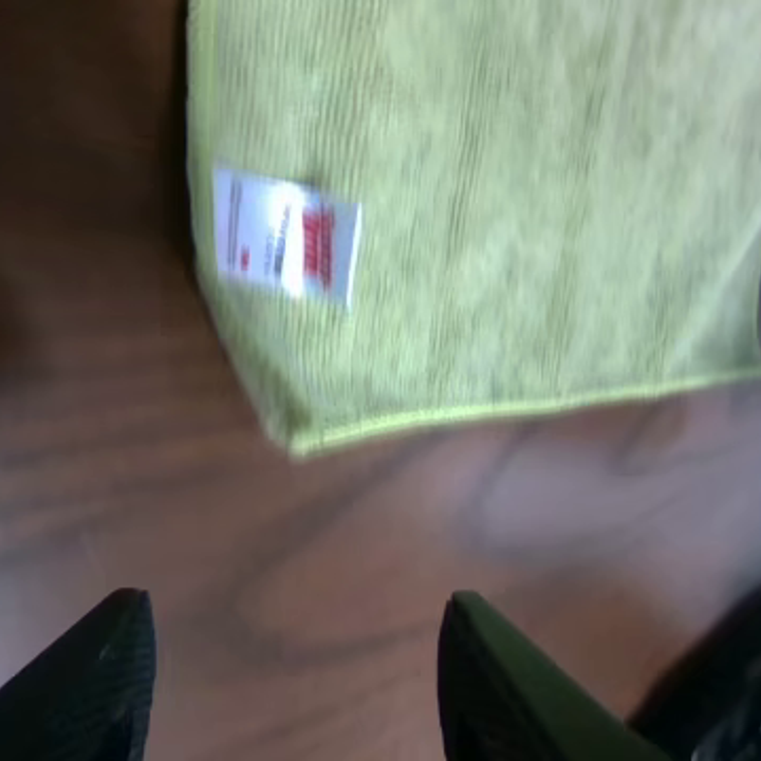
1. The cloth at column 554, row 138 would vanish from the frame earliest under a pan in which direction, right or left?
left
2. Should a person facing the camera turn left to look at the cloth at column 554, row 138?
yes
